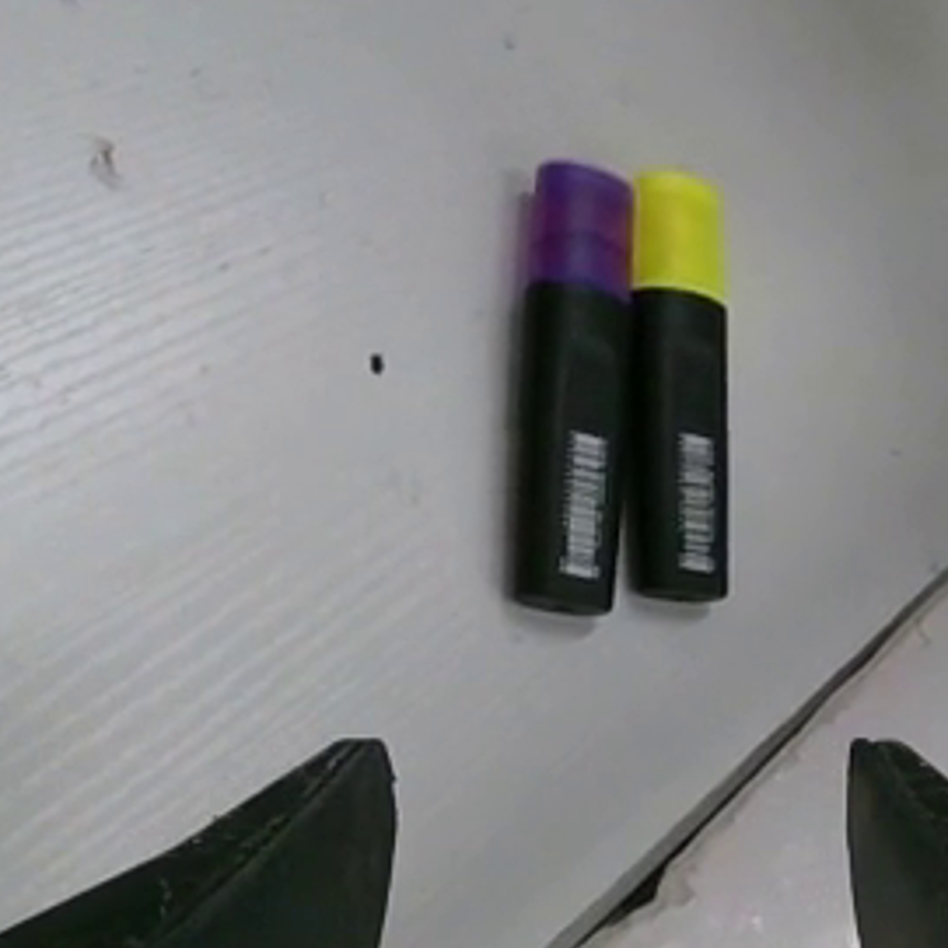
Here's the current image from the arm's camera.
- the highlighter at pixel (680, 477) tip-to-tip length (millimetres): 105
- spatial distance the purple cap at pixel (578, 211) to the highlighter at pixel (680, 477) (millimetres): 65
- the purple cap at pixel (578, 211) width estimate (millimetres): 22
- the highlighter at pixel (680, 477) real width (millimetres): 22
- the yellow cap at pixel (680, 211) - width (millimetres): 22
